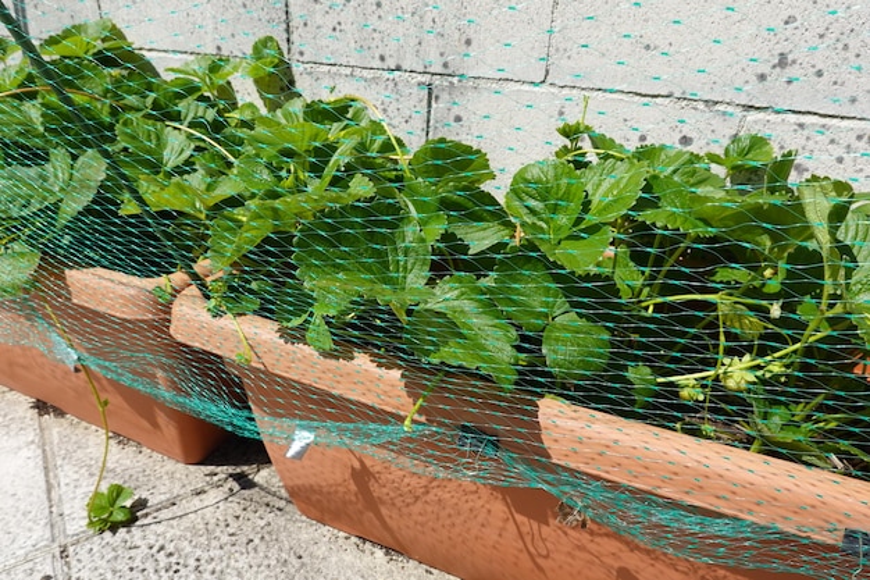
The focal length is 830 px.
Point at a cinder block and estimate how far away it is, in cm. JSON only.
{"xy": [551, 107], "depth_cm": 98.3}
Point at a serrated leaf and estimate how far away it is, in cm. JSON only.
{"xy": [364, 253], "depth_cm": 73.3}
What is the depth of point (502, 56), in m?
0.987
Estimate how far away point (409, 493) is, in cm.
84.0
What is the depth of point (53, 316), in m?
0.950
